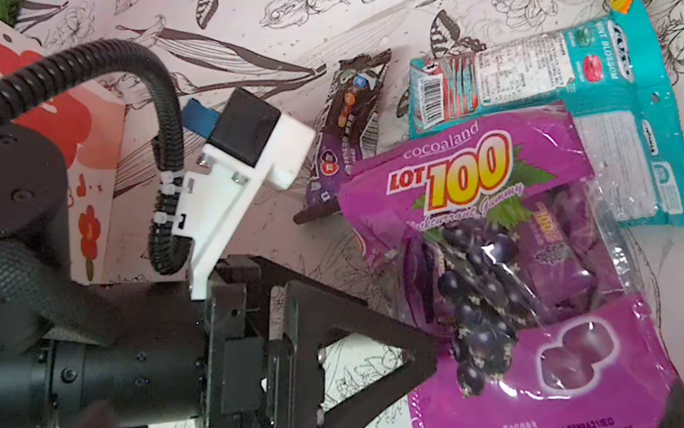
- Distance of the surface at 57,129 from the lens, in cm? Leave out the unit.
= 40.6
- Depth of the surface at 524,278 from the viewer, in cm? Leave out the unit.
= 24.3
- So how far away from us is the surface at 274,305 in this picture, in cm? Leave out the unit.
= 24.7
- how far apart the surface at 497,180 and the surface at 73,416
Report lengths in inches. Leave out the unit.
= 7.7
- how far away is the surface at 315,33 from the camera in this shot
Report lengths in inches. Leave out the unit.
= 17.8
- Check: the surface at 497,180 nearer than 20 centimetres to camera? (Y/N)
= N
